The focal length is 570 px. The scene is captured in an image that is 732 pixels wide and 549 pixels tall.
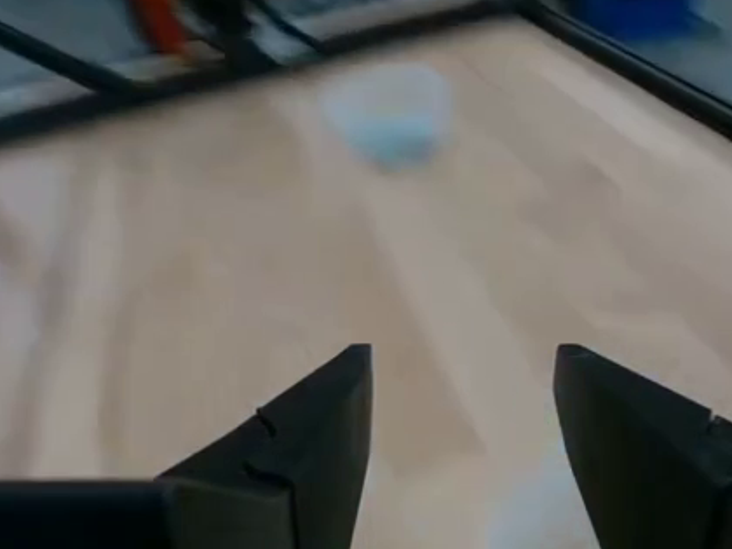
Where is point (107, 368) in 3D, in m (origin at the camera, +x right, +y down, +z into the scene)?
(-0.160, 0.059, 0.364)

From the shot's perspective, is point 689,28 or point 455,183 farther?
point 689,28

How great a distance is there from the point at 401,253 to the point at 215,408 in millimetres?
161

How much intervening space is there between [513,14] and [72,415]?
0.675 meters

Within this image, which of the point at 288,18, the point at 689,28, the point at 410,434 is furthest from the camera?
the point at 689,28

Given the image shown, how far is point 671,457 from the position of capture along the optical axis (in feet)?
0.212

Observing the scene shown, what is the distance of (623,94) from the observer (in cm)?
52.5

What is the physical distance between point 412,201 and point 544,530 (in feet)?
0.889

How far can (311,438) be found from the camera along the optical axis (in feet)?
0.225

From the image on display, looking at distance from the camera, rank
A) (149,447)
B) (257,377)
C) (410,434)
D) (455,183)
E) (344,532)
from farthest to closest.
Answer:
(455,183) → (257,377) → (149,447) → (410,434) → (344,532)

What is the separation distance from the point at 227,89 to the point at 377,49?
19.0cm

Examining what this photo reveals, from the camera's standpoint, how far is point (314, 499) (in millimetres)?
67

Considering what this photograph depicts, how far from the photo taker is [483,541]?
24.3 cm

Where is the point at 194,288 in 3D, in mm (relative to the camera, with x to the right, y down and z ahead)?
(-121, 10, 410)

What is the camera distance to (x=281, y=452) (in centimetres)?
6.6

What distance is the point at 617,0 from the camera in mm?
2614

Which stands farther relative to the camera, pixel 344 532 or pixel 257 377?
pixel 257 377

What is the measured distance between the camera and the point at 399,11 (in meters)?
0.758

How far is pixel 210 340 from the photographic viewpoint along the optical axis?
367mm

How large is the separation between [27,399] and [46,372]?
0.070 ft

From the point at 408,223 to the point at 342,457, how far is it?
1.158 feet

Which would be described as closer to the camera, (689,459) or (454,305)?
(689,459)

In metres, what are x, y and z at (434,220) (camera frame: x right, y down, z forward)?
(0.052, -0.041, 0.423)
